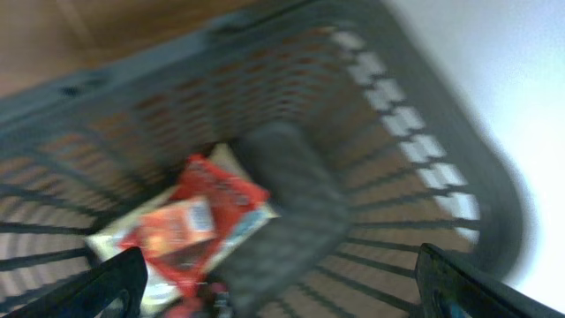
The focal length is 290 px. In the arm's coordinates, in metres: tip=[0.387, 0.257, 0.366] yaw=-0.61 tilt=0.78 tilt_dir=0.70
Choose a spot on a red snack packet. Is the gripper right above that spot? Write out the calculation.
Red snack packet: at (236, 197)
Where the gripper would land: (222, 247)
Offset right in the picture ~ 0.012 m
Offset up in the picture ~ 0.065 m
Picture right, in the arm's axes = (cos(yaw), sin(yaw)) = (cos(-0.61), sin(-0.61)) = (0.820, -0.573)
Picture up, in the arm's axes = (-sin(yaw), cos(yaw)) = (0.573, 0.820)
Move = offset right * picture right + offset up * picture up = 0.012 * (0.820, -0.573) + 0.065 * (0.573, 0.820) = (0.047, 0.046) m
Goal = tip + move = (0.387, 0.257) + (0.047, 0.046) = (0.434, 0.303) m
Length of the move = sqrt(0.047**2 + 0.046**2) = 0.066 m
Lined up (within 0.02 m)? 0.066 >= 0.02, so no
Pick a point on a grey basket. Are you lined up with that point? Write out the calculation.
Grey basket: at (301, 83)
Where the gripper would land: (222, 247)
Offset right in the picture ~ 0.079 m
Offset up in the picture ~ 0.206 m
Picture right, in the arm's axes = (cos(yaw), sin(yaw)) = (cos(-0.61), sin(-0.61)) = (0.820, -0.573)
Picture up, in the arm's axes = (-sin(yaw), cos(yaw)) = (0.573, 0.820)
Move = offset right * picture right + offset up * picture up = 0.079 * (0.820, -0.573) + 0.206 * (0.573, 0.820) = (0.183, 0.124) m
Goal = tip + move = (0.387, 0.257) + (0.183, 0.124) = (0.570, 0.381) m
Length of the move = sqrt(0.183**2 + 0.124**2) = 0.221 m
Lined up (within 0.02 m)? 0.221 >= 0.02, so no
